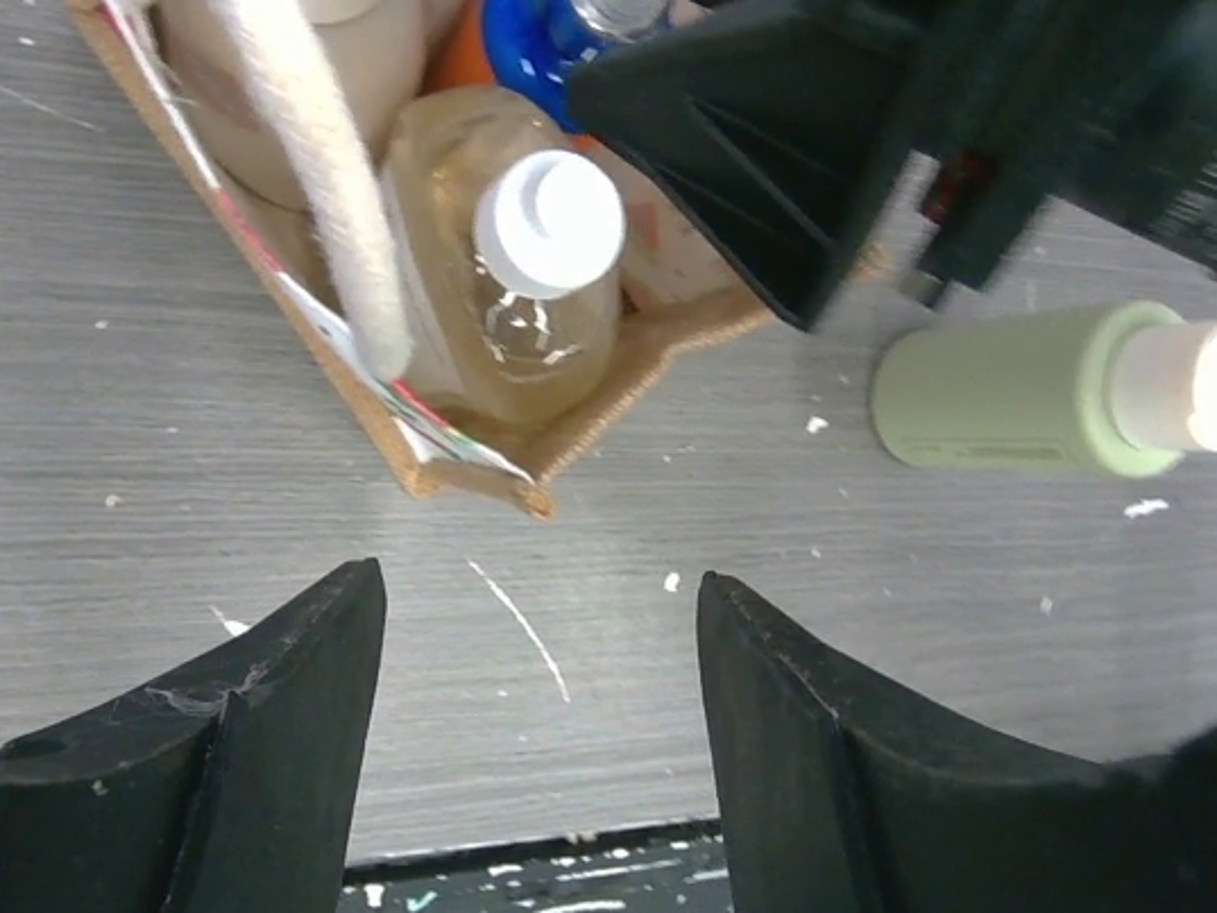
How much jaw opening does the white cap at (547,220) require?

about 3.2 centimetres

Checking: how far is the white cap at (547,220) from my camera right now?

about 19.0 centimetres

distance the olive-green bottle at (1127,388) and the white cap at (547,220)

about 25.1 centimetres

